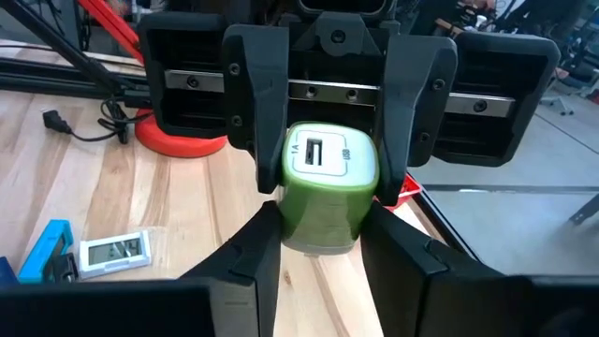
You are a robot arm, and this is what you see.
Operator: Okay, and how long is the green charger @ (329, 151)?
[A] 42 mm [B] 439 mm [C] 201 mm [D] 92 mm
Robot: [A] 42 mm
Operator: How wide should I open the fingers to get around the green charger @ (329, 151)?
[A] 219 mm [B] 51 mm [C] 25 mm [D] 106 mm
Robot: [C] 25 mm
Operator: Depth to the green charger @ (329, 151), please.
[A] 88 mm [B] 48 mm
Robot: [A] 88 mm
